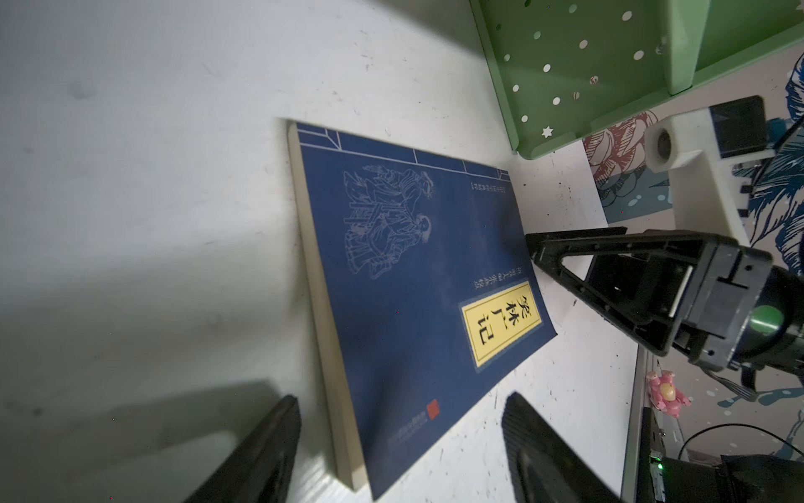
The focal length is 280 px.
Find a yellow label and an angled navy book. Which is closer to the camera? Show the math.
Yellow label: at (498, 318), depth ≈ 17.7 cm
Angled navy book: at (431, 313), depth ≈ 13.7 cm
Comparison: 13.7 < 17.7
Closer to the camera: angled navy book
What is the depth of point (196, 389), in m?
0.08
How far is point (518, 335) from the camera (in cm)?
18.8
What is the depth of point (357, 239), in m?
0.12
